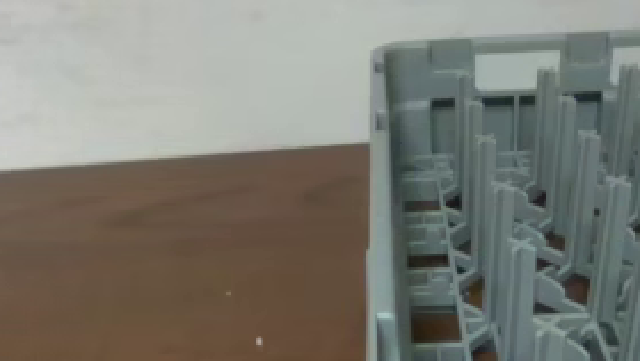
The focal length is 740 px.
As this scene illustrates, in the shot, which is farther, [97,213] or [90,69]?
[90,69]

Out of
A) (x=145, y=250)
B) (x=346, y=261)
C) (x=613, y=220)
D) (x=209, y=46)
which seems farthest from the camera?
(x=209, y=46)

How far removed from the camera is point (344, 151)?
0.620m

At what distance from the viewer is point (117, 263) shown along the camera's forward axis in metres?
0.484

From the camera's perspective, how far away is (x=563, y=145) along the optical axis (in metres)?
0.466

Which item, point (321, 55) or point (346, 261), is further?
point (321, 55)

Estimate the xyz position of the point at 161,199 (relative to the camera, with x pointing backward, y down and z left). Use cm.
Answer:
(-56.7, 1.6, 11.8)

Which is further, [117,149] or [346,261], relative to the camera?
[117,149]

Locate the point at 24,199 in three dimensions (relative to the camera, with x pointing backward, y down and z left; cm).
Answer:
(-58.6, 1.6, 22.6)

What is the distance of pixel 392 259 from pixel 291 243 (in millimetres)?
228

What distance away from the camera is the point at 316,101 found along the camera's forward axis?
2.011 ft

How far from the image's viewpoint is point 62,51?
59.8 cm

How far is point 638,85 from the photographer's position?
47.8 cm

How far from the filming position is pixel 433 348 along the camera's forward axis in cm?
34.8

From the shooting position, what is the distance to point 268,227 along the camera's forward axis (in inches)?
20.18

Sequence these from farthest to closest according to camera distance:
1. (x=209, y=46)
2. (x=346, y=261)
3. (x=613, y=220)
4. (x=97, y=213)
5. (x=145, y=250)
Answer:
(x=209, y=46), (x=97, y=213), (x=145, y=250), (x=346, y=261), (x=613, y=220)

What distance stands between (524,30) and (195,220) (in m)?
0.294

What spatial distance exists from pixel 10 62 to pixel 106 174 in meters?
0.111

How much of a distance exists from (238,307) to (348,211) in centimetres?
12.7

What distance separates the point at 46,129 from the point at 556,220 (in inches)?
16.27

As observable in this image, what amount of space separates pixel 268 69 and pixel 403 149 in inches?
5.37

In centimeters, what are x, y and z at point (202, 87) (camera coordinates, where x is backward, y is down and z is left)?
(-60.9, -7.3, 9.3)

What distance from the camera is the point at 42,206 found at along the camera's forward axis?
0.571 metres
